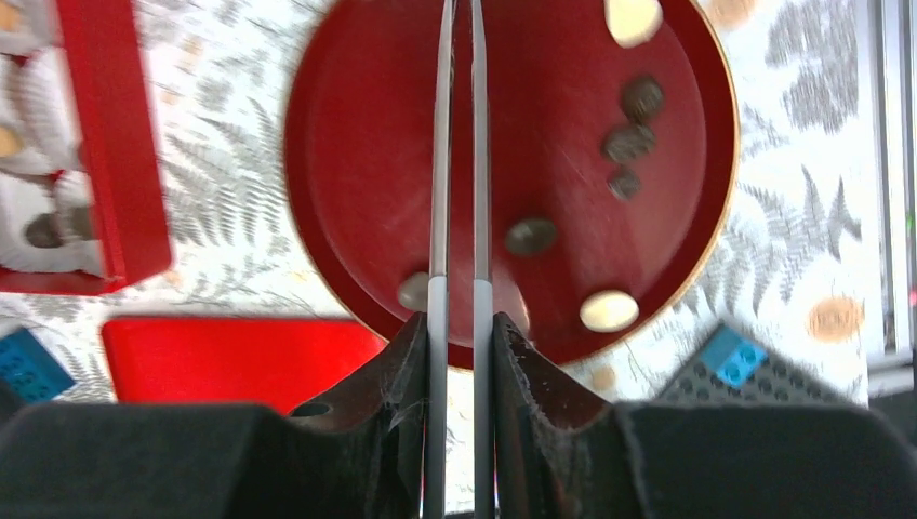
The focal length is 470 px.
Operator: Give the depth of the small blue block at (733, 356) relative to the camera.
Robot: ~321 millimeters
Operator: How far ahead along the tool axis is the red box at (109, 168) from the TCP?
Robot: ~164 millimeters
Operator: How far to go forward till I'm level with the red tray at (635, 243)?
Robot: ~148 millimeters
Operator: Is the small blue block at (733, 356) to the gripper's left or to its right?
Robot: right
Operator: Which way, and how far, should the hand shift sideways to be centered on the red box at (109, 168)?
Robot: 234 millimeters left
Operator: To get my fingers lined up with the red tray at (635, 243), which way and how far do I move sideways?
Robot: 126 millimeters right
